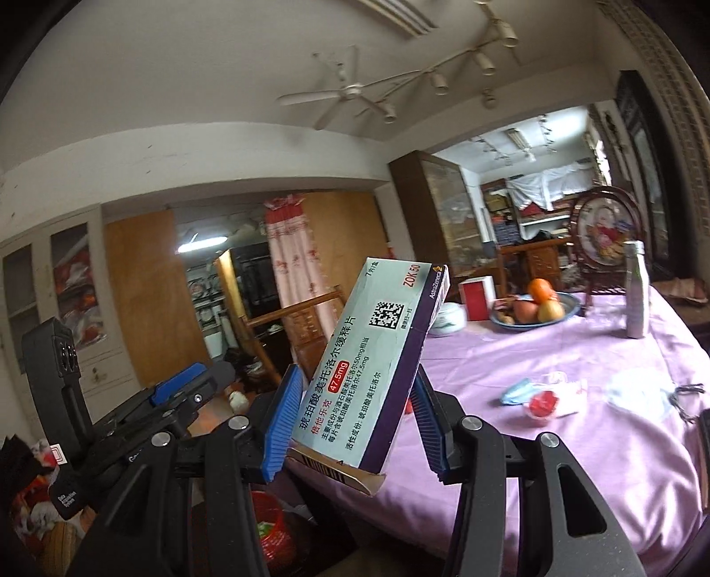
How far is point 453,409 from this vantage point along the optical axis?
0.088m

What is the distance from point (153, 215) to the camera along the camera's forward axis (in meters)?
1.415

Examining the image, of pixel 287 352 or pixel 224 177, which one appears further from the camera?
pixel 287 352

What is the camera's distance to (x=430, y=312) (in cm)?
11.7

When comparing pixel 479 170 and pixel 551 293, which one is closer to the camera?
pixel 551 293

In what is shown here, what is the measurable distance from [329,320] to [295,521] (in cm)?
175.5

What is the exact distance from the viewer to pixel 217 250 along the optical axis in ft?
12.605

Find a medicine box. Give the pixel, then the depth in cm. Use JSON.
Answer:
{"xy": [373, 369], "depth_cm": 11.1}

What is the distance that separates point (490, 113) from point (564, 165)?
117.90 inches

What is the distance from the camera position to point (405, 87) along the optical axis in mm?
1698

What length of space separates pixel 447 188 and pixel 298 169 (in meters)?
1.805

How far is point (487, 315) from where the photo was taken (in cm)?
85.3

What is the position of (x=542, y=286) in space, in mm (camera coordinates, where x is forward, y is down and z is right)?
(642, -45, 523)

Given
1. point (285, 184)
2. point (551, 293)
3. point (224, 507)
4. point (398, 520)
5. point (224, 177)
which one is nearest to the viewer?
point (224, 507)

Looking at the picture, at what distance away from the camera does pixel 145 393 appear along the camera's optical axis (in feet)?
0.565

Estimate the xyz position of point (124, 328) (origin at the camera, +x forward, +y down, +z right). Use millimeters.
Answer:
(1249, 159, -1475)

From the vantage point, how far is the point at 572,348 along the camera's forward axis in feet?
1.525

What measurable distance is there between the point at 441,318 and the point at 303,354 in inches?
26.27
